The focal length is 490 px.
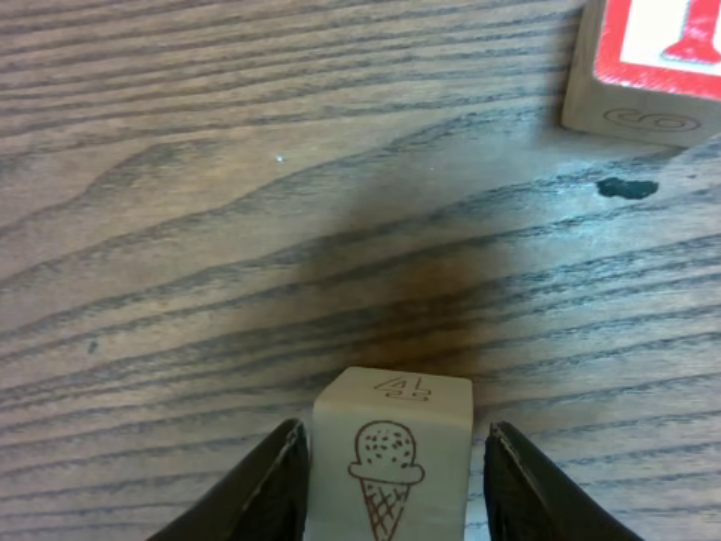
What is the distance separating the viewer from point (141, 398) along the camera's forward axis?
13.5 centimetres

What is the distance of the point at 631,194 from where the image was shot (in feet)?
0.350

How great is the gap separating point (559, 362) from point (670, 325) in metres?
0.026

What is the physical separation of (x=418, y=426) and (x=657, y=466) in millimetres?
63

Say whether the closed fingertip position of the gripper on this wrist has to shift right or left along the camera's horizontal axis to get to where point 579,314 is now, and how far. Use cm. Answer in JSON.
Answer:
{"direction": "right", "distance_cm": 4.4}

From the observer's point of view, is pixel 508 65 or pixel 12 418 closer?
pixel 508 65

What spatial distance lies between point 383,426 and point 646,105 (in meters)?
0.076

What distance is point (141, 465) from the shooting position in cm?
13.5

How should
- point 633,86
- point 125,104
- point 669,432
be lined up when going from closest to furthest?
point 633,86, point 669,432, point 125,104

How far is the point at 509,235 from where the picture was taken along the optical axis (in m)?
0.113

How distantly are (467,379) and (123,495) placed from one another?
0.099 m

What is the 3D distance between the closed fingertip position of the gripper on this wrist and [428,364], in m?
0.028

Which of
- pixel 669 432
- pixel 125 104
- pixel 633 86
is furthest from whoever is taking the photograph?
pixel 125 104

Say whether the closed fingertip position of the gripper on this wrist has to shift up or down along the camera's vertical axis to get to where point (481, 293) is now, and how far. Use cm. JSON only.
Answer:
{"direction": "up", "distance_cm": 2.9}

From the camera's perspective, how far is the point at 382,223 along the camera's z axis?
12.0 centimetres

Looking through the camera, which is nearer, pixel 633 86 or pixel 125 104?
pixel 633 86

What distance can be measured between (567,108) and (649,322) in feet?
0.170

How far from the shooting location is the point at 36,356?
142 mm

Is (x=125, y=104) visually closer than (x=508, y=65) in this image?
No

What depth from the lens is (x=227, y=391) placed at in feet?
0.424

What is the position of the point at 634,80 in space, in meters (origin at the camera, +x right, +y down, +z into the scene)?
(0.047, -0.032, 0.079)

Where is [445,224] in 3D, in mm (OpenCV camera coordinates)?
(21, -11, 116)

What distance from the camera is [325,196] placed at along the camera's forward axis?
12.3 centimetres

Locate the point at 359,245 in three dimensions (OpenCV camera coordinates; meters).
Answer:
(0.000, -0.006, 0.121)

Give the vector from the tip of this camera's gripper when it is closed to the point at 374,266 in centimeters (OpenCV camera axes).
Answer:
(-0.3, -3.5, 2.5)

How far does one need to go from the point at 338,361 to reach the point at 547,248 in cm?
5.7

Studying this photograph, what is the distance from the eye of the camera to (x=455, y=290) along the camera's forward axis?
0.116 metres
